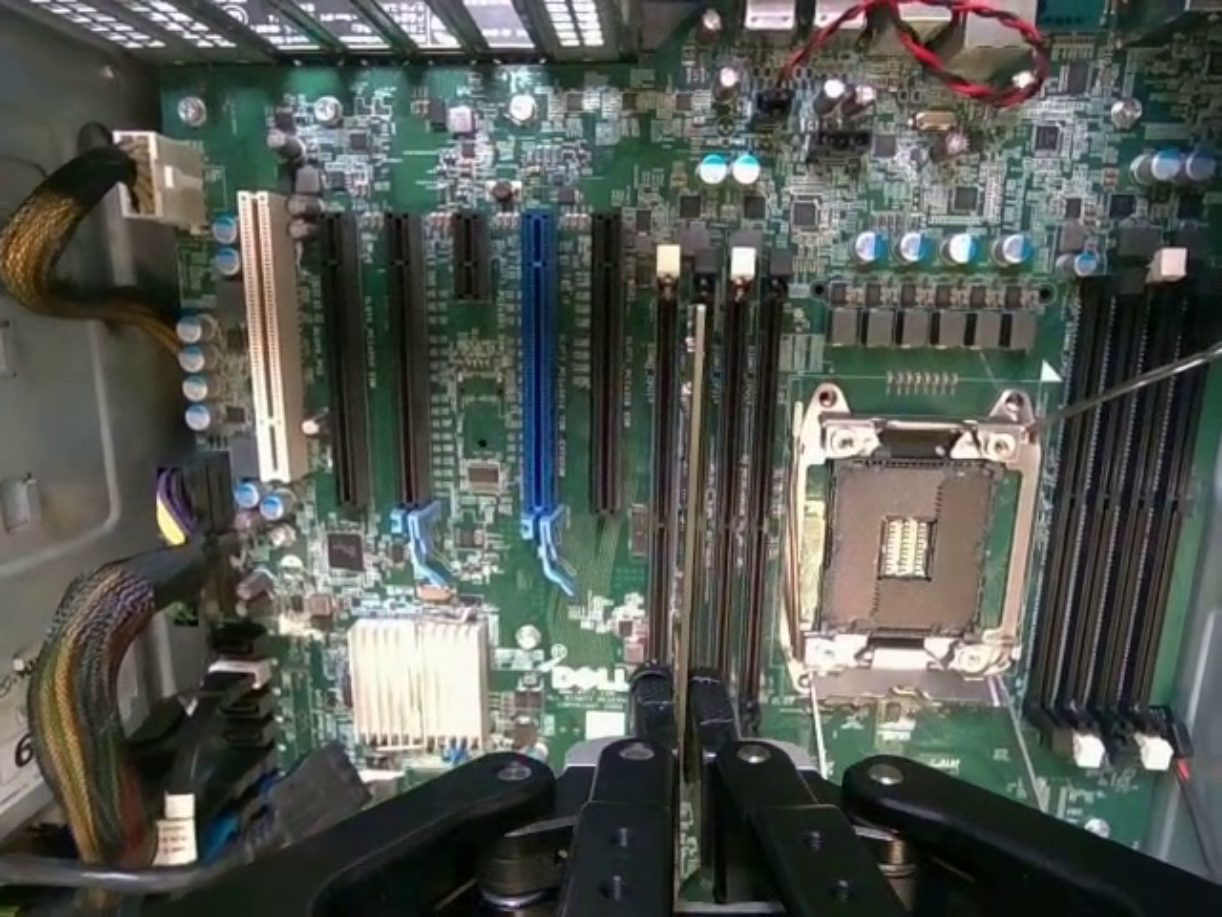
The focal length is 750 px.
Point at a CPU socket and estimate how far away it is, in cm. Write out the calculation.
Location: (907, 545)
Opposite edges: (911, 670), (919, 418)
Apparent size = √((919 - 911)² + (670 - 418)²) = 252 px
Physical size ≈ 8.1 cm
Depth = focal length × physical size / apparent size = 750 × 8.1 / 252 = 24.1 cm
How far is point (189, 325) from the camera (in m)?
0.227
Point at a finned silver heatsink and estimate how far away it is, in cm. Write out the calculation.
Location: (417, 677)
Opposite edges: (350, 682), (487, 682)
Apparent size = 487 - 350 = 137 px
Physical size ≈ 4.6 cm
Depth = focal length × physical size / apparent size = 750 × 4.6 / 137 = 25.2 cm
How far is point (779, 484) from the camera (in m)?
0.234
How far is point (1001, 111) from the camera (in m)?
0.210
